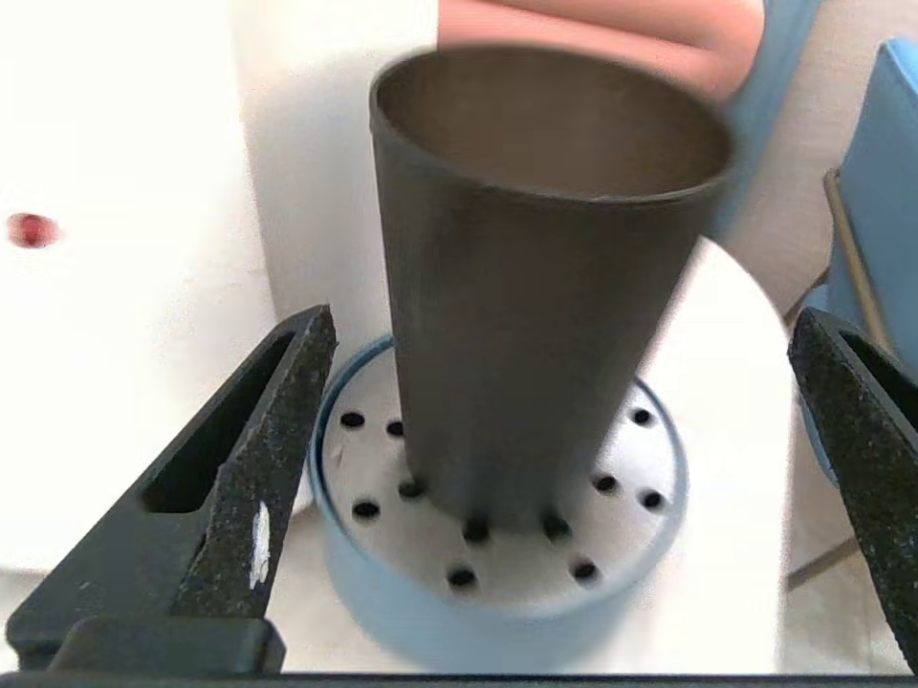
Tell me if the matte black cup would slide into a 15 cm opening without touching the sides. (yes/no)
yes

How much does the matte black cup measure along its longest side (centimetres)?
12.0 cm

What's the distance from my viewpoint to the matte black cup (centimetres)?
16.8 cm

